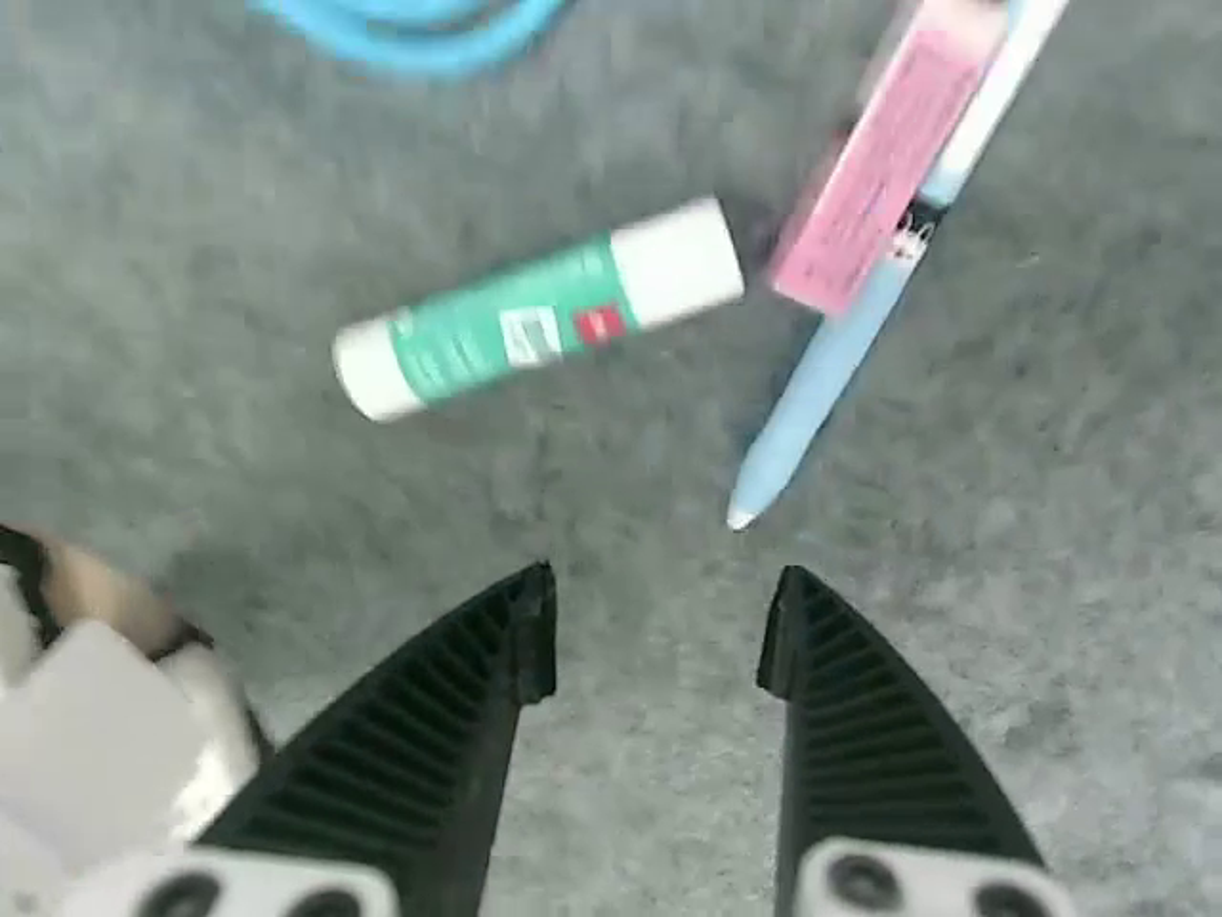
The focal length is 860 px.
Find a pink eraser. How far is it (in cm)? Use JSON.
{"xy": [837, 234], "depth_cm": 16.5}
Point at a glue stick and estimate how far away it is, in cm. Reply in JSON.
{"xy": [655, 272], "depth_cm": 16.4}
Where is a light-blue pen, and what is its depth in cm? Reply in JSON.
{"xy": [842, 342], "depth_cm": 18.0}
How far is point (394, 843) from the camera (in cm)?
8.1
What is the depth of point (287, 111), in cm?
16.9
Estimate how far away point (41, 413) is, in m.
0.19
